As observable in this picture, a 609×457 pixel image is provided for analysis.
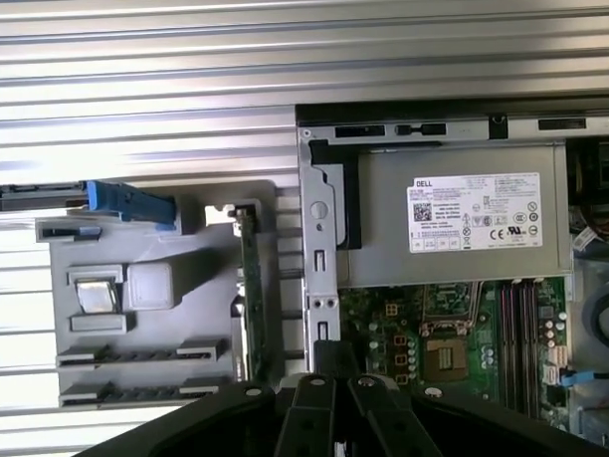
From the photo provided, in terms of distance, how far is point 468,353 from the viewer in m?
0.369

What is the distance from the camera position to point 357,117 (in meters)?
0.213

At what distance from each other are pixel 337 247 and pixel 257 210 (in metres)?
0.143

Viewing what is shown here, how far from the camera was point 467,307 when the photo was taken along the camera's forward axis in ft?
1.183

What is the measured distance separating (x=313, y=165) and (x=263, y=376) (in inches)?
8.35

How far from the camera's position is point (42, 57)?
1.238 feet

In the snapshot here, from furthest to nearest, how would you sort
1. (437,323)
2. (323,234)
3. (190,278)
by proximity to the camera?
(437,323)
(190,278)
(323,234)

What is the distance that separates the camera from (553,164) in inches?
8.87

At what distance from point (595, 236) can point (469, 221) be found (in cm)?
19.9

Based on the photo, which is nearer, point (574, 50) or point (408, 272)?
point (408, 272)

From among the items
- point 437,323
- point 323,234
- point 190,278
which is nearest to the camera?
point 323,234

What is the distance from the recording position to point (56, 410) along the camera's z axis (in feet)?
1.244

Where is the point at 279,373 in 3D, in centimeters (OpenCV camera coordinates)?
(-2.5, 14.1, 37.8)

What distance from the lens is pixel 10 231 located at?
1.241 feet

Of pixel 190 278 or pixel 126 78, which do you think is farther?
pixel 126 78

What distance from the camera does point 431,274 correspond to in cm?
22.4

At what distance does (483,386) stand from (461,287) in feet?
0.323

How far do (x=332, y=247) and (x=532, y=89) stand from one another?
0.303 m

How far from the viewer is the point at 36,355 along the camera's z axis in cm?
37.9

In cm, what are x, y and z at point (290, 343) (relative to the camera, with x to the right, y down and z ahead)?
(-1.4, 11.2, 38.0)

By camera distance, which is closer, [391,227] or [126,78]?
[391,227]

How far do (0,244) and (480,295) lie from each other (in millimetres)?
457

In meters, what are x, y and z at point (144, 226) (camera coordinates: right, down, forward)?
(-0.150, -0.002, 0.369)
